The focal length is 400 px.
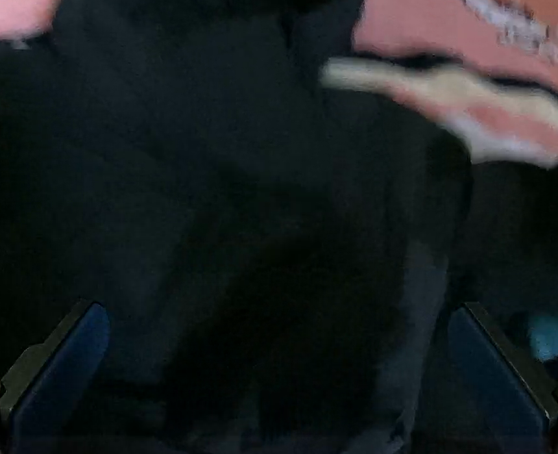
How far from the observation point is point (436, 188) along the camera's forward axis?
22.7 cm

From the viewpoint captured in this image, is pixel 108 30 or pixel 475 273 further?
pixel 108 30

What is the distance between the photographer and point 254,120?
250mm

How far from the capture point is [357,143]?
0.810 ft

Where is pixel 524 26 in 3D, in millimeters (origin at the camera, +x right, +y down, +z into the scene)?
(375, -293, 467)

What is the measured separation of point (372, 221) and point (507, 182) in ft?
0.303

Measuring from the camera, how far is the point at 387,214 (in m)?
0.220

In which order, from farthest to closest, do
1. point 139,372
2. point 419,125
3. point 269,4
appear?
1. point 269,4
2. point 419,125
3. point 139,372

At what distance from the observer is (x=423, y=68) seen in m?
0.364

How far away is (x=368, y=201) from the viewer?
0.224m

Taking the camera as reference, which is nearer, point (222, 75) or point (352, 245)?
point (352, 245)

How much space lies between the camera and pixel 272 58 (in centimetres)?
27.8

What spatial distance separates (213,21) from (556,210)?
0.273m

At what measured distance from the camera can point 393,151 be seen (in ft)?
0.803

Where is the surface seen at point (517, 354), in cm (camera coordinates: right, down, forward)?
(5.6, 3.1, 7.9)

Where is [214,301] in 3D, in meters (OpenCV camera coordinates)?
(-0.029, 0.034, 0.180)

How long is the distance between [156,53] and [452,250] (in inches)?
9.52

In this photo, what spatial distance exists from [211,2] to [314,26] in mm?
144

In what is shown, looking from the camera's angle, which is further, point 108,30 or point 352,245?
point 108,30

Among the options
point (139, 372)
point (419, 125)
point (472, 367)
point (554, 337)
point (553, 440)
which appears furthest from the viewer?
point (419, 125)

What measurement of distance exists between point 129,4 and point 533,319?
37.3cm

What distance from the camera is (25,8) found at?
15.06 inches

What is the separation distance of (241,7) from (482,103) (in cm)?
25.8
